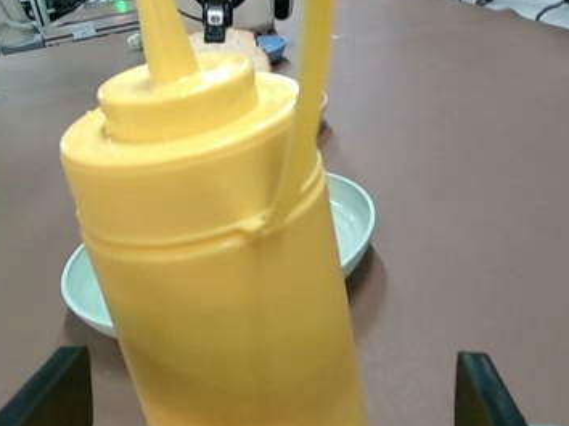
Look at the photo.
1. What's the vertical misalignment between the gripper heading and the yellow squeeze bottle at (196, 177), seen in the wrist cam? No need to be exact.
Up 56 millimetres
2. For the next grasp on the yellow squeeze bottle, shift left or shift right?
Left
3. How far forward until the jaws are level with the plate at (354, 213)? No need to be exact.
252 millimetres
4. Can you confirm the plate at (354, 213) lies to the right of the end effector?
Yes
